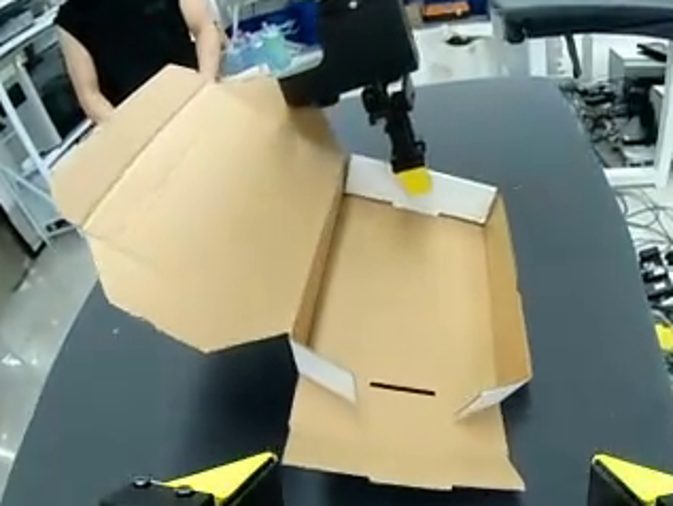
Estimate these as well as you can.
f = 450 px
When you look at this photo, can you tell me which of the two, pixel (260, 190) or pixel (499, 445), is positioned farther away from the camera that took it?
Options: pixel (260, 190) | pixel (499, 445)
pixel (260, 190)
Estimate the camera's range to the box at (402, 315).
Options: 0.326 metres | 1.822 metres | 0.579 metres | 1.027 metres
0.326 metres
So which is further, pixel (255, 485) or pixel (238, 173)?
Options: pixel (255, 485) | pixel (238, 173)
pixel (238, 173)
How much distance separates the camera from pixel (132, 58)?
Options: 0.638 metres | 1.182 metres | 2.190 metres
1.182 metres
From pixel (567, 426), how far is the box at (402, 315)?
Options: 0.144 metres | 0.083 metres
0.144 metres
